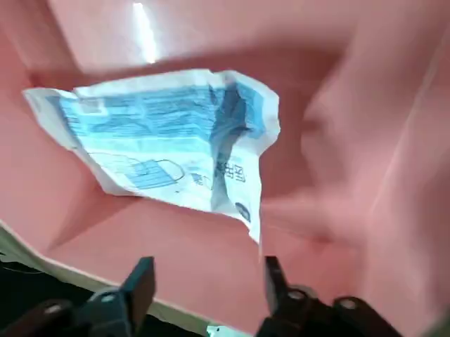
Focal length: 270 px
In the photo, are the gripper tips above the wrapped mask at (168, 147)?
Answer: No.
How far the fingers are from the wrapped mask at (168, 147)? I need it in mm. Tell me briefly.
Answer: The distance separating the wrapped mask at (168, 147) from the fingertips is 94 millimeters.
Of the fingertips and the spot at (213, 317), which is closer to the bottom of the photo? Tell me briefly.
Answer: The spot at (213, 317) is nearer the bottom of the photo than the fingertips.
